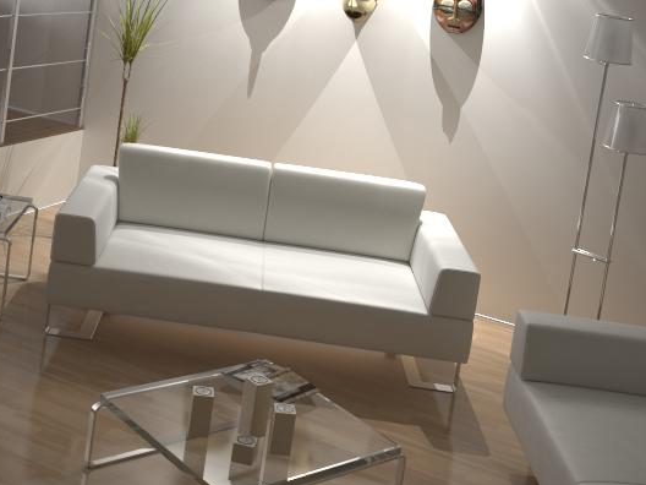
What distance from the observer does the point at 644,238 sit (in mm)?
5440

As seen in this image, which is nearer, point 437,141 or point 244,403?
point 244,403

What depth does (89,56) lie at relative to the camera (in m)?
6.42

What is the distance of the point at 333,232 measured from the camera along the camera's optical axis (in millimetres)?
5125

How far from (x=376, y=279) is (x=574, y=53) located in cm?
157

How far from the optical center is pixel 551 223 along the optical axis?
5.59m

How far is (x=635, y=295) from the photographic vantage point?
5.52 meters

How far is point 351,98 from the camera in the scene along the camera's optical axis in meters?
5.85

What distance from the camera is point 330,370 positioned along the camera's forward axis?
192 inches

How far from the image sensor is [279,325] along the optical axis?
459 centimetres

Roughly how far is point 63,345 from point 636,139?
8.47 feet

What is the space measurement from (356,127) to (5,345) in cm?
226

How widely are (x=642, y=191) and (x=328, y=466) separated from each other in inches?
101

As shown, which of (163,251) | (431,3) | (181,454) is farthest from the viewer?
(431,3)

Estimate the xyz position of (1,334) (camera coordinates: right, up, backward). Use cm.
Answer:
(-136, -39, -464)

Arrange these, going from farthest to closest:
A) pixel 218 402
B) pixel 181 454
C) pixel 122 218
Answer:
pixel 122 218 → pixel 218 402 → pixel 181 454

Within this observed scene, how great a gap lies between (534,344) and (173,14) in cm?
310

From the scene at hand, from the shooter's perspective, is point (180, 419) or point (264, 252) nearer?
point (180, 419)

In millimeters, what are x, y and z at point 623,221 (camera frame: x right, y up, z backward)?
(1459, 119, -5459)

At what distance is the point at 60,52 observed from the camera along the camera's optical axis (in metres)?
6.50

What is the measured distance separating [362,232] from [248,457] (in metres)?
1.86

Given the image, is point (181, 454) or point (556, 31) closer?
point (181, 454)

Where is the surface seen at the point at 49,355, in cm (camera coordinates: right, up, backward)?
(-112, -46, -453)
